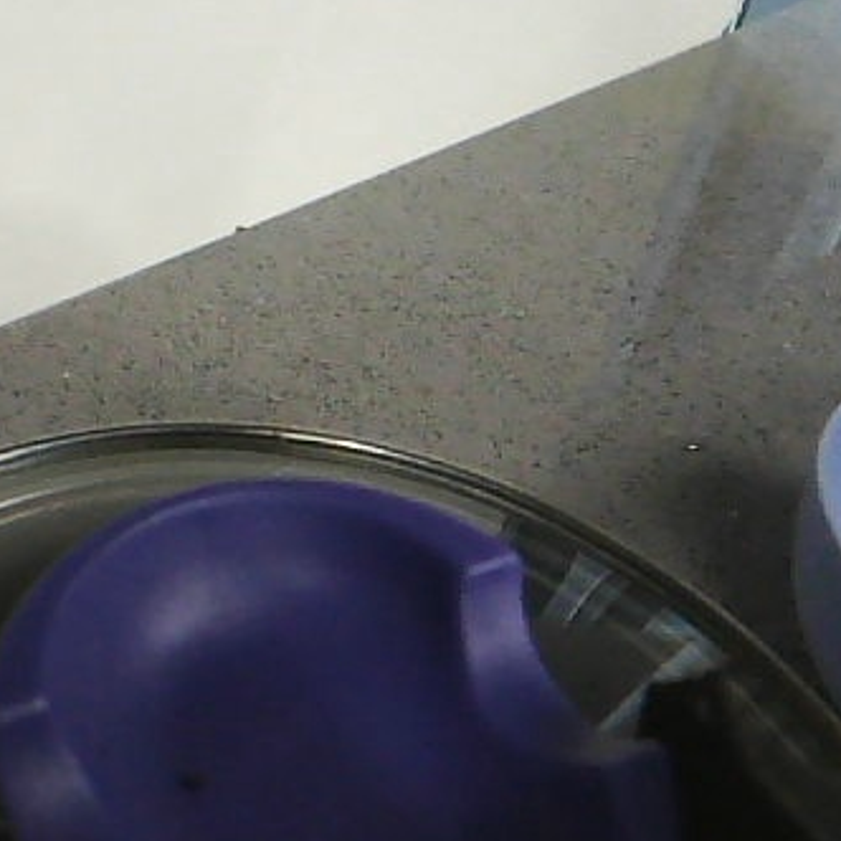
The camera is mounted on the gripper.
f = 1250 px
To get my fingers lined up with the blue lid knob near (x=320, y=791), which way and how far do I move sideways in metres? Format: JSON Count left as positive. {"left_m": -0.006}
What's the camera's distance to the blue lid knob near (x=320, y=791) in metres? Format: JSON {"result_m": 0.115}
